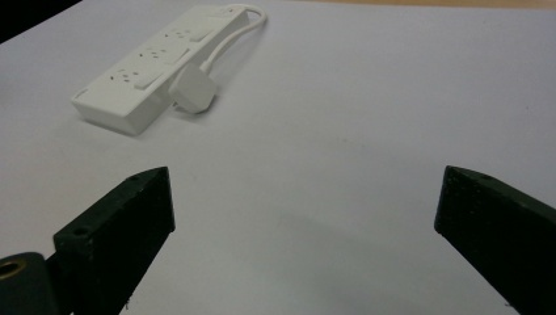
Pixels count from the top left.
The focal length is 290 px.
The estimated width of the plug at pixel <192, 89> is 3.6 centimetres.
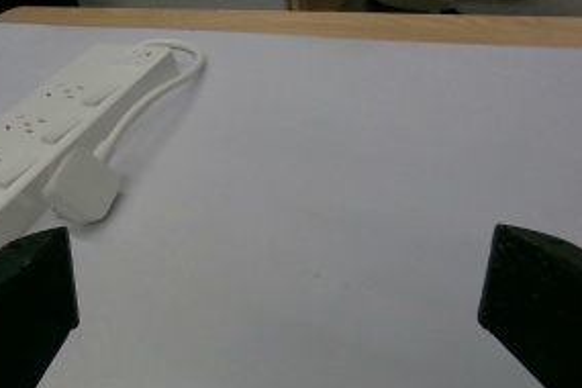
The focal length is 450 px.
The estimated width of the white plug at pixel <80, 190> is 3.5 centimetres.
